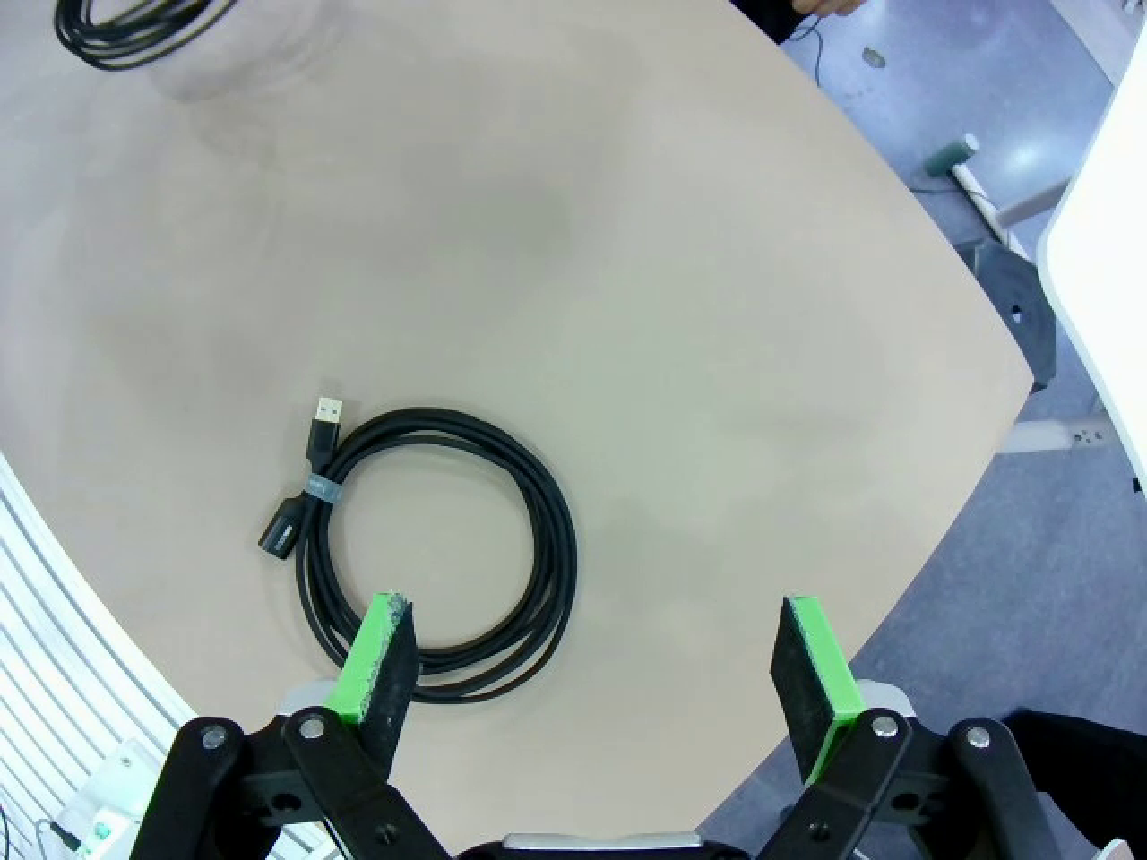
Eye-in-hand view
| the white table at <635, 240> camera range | 380 mm |
